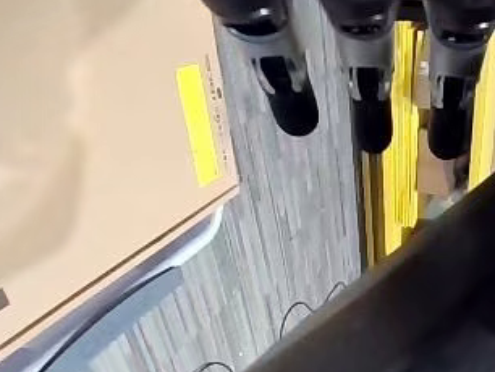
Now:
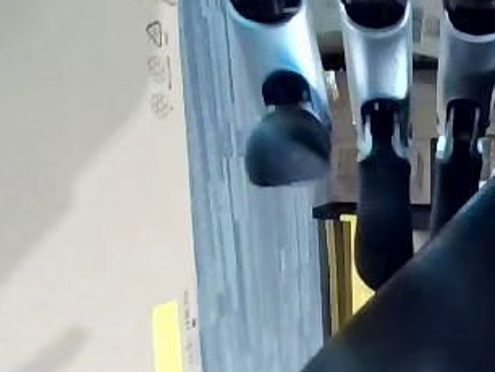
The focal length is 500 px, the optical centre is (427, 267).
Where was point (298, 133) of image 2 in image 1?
moved
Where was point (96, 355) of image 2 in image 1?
[126, 109]
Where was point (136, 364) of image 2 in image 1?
[167, 127]
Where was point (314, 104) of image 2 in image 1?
moved
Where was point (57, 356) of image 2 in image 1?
[88, 104]
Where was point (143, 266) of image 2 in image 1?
[159, 20]
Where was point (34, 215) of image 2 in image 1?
out of view
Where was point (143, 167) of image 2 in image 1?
out of view
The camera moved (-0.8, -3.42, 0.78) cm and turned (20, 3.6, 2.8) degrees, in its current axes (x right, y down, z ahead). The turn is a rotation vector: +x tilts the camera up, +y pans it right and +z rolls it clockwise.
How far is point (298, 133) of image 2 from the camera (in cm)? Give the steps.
Match in image 1: it moved, so can't triangulate
Estimated depth ≈ 11.8 cm
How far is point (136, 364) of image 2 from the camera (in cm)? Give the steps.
Match in image 1: (167, 127)
Lens distortion: small
Corrected for the turn = (167, 127) rotated by (-20, -3.6, -2.8) degrees = (132, 317)
Shift in y = 317 - 364 = -47 px
Pixels from centre = 317 - 267 = 50 px
Depth = (focal length * move down - pixels from centre * move ahead) / shift = (500 * (-3.42) - 50 * 0.78) / (-47) = (-1710 - 39) / (-47) = -1749 / (-47) = 37.2 cm
